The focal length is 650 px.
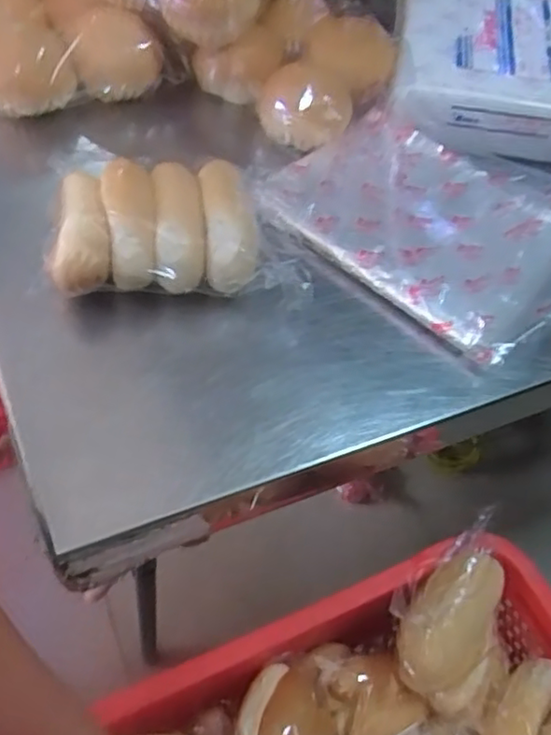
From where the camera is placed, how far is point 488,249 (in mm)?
566

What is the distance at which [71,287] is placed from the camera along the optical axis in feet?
1.559

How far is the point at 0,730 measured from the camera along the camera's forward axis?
34.2 cm

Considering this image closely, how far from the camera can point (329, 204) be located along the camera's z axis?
0.576 metres

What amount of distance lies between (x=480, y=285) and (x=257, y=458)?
0.781 feet

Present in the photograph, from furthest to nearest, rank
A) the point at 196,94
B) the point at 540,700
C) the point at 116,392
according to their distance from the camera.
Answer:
the point at 196,94
the point at 540,700
the point at 116,392

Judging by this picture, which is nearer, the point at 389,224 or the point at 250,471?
the point at 250,471

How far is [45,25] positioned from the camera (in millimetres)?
623

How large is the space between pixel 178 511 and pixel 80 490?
66mm

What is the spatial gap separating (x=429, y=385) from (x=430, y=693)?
11.14 inches

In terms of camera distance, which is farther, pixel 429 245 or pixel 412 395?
pixel 429 245

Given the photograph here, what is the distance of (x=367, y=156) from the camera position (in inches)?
24.45

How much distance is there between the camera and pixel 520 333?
20.63 inches

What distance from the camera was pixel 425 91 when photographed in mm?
637

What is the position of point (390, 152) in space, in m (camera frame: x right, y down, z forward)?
(0.103, -0.193, 0.623)

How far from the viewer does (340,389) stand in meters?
0.488

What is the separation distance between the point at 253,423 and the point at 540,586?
1.116 feet

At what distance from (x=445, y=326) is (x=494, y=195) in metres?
0.163

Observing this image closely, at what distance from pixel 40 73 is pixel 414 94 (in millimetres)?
343

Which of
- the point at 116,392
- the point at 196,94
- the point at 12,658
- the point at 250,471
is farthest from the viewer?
the point at 196,94

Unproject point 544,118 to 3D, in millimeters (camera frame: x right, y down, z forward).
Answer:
(252, -233, 661)

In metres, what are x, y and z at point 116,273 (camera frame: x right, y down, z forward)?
(-0.117, -0.068, 0.474)

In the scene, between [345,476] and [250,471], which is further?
[345,476]
